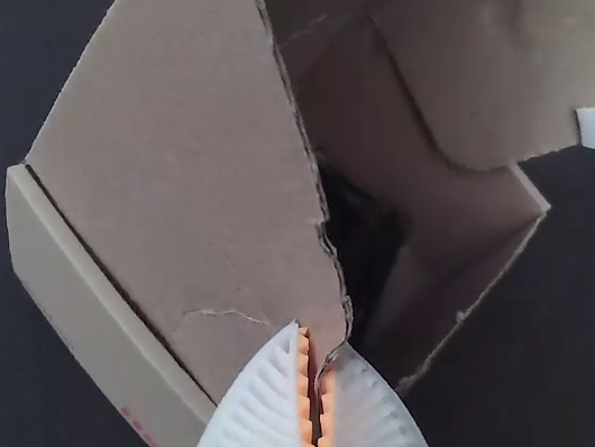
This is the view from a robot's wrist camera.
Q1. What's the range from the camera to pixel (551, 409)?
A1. around 11.9 inches

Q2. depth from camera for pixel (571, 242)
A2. around 15.0 inches

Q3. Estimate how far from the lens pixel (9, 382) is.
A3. around 8.8 inches

